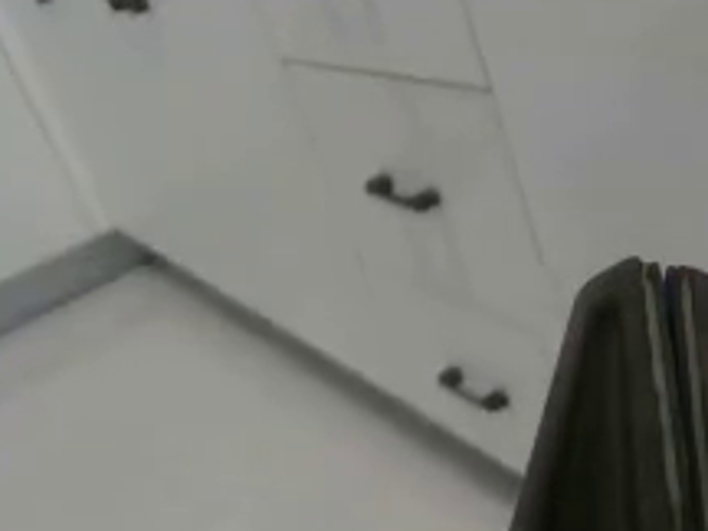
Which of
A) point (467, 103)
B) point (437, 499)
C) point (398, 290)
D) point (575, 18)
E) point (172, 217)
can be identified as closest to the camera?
point (575, 18)

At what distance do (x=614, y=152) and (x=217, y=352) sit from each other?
1388 mm

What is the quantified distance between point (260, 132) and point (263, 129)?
0.70 inches

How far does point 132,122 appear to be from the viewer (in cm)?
173.3

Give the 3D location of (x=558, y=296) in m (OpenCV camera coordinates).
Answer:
(0.156, 0.025, 0.801)

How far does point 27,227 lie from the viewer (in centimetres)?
225.8

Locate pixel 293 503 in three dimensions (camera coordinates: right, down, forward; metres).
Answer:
(-0.072, 0.315, 1.442)

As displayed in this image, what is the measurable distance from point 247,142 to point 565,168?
0.649m

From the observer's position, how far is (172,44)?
4.509ft

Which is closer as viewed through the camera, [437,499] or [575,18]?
[575,18]

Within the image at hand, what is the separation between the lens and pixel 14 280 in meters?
2.309

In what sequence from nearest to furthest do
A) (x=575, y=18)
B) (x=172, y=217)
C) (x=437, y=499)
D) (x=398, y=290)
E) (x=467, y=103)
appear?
(x=575, y=18) → (x=467, y=103) → (x=398, y=290) → (x=437, y=499) → (x=172, y=217)

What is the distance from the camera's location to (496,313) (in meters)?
0.912

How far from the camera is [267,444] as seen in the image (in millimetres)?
1611

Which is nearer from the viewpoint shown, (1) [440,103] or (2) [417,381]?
(1) [440,103]

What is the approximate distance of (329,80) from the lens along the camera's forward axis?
1.008 metres

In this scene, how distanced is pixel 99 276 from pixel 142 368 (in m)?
0.421

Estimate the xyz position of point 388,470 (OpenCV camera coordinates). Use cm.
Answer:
(5.0, 27.1, 142.1)

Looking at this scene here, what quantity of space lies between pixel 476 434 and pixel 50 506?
0.835 metres

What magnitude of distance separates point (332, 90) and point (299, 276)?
0.414 m

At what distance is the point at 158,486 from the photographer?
1.617m

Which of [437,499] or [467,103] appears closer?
[467,103]

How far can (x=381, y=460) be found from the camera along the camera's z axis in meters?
1.454
